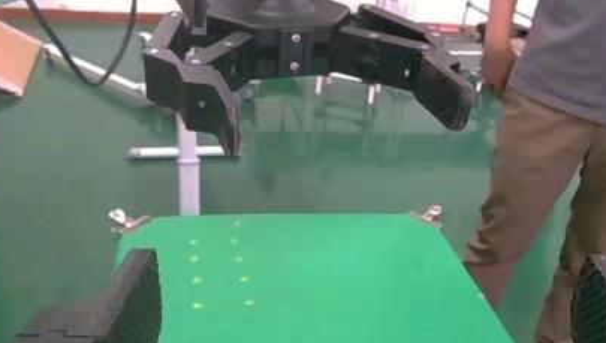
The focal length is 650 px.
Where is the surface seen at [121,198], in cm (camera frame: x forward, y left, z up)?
(254.7, 69.5, -10.9)

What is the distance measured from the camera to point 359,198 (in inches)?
110.67

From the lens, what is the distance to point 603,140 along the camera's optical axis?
135.3cm

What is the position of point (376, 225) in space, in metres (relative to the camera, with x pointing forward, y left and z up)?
(1.234, -0.140, -0.104)

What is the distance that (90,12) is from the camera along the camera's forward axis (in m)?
4.765

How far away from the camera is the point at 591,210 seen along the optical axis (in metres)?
1.455

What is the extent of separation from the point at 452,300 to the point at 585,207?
621 mm

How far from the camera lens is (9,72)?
12.564ft

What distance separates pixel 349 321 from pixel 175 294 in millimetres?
284

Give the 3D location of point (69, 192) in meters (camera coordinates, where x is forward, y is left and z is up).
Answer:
(2.600, 0.912, -0.087)

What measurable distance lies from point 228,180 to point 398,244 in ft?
6.044

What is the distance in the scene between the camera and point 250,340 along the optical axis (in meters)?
0.933

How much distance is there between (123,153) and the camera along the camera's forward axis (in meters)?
2.938

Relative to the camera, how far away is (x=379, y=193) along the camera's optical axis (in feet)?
9.350

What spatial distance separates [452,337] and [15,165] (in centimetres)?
239.2

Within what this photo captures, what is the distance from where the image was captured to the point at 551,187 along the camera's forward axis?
4.661 ft
